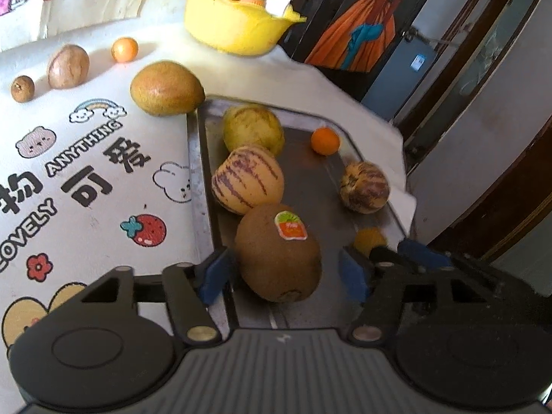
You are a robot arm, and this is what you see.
If you subtract the horizontal image position of the mango-like fruit at <165, 88> from that of the small orange at <324, 141>, measured from the left edge, is the result positive?
A. yes
B. no
A.
Sliding the mango-like fruit at <165, 88> toward the brown kiwi at <278, 254>? Push it right or left, as the camera sees it?
A. right
B. left
A.
In a coordinate system for this image where y increases upward, would the yellow-green fruit at <252, 128> get a lower y value than the brown kiwi at <278, 254>?
A. yes
B. no
B.
